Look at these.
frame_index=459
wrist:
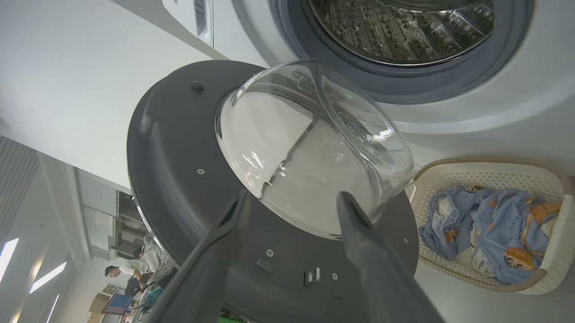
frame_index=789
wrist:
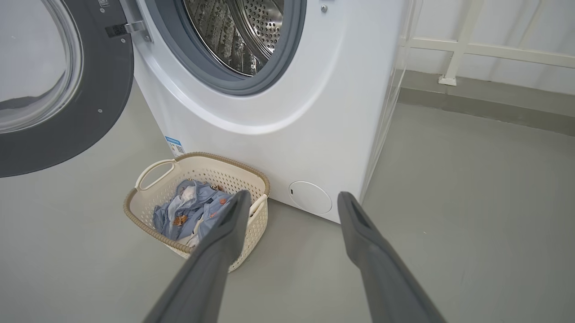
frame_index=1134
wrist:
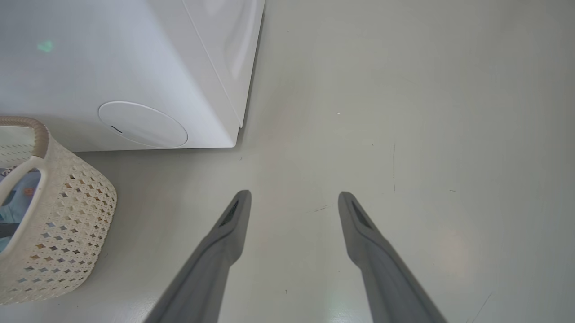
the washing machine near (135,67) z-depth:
201 millimetres
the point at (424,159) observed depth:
317 millimetres
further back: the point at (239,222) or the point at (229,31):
the point at (229,31)
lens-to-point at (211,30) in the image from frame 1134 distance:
250 millimetres
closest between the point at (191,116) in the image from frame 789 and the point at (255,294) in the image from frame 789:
the point at (255,294) in the image from frame 789
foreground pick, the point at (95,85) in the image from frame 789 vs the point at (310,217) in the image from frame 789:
the point at (95,85) in the image from frame 789
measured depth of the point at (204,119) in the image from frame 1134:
269 millimetres
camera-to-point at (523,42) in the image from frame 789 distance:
807 millimetres
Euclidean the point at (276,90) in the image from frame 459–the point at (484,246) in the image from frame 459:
544 millimetres
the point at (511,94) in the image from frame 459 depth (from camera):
315 millimetres
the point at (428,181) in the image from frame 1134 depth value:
302 millimetres
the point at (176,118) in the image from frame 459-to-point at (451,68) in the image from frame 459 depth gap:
117 millimetres
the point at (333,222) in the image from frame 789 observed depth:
551 millimetres
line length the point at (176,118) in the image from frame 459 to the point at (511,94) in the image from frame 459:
450 millimetres
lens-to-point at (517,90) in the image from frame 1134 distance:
351 millimetres
